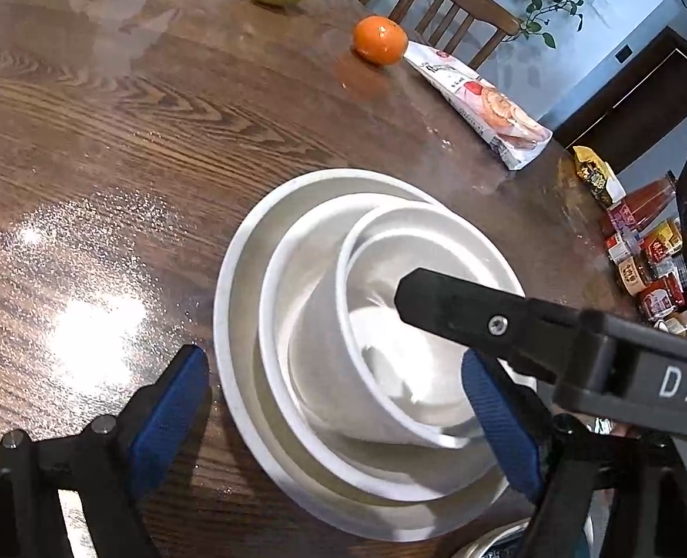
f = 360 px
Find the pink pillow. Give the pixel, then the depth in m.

pink pillow not visible

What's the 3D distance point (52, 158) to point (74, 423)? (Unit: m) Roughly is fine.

0.13

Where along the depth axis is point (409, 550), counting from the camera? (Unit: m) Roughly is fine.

0.14

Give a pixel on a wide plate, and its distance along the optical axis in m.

(233, 316), 0.09 m

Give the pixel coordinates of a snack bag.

(485, 104)

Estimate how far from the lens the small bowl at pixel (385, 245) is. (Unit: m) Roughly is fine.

0.13

